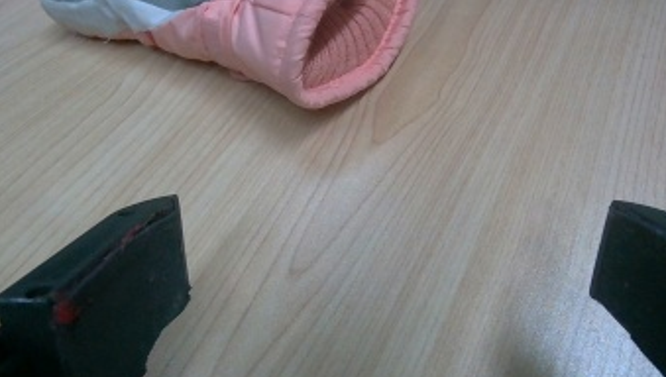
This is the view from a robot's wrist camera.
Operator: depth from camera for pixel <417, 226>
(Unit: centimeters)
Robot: About 13.7 centimeters
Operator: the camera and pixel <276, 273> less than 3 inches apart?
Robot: No
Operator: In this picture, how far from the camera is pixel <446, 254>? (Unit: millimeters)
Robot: About 130 millimeters
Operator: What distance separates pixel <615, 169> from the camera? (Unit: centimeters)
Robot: About 13.9 centimeters
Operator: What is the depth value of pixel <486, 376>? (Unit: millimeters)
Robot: About 108 millimeters
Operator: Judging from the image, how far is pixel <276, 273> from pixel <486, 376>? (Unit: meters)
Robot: About 0.067 meters
